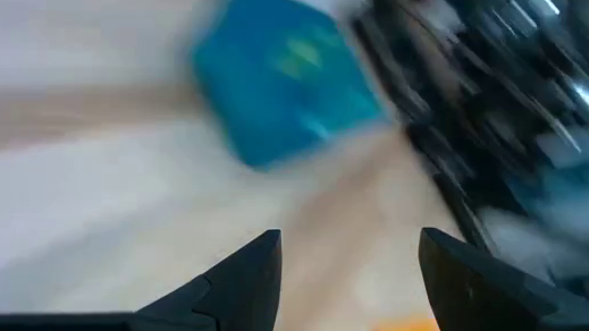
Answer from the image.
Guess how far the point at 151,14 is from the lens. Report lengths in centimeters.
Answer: ~28.1 cm
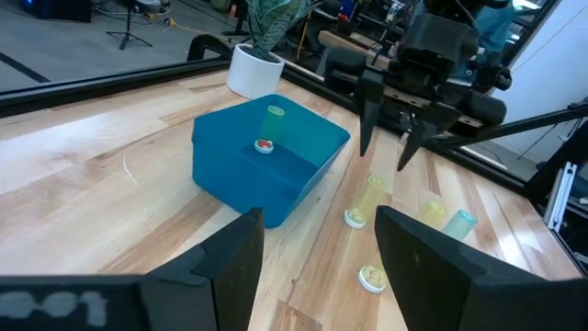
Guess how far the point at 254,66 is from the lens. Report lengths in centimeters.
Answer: ~53.0 cm
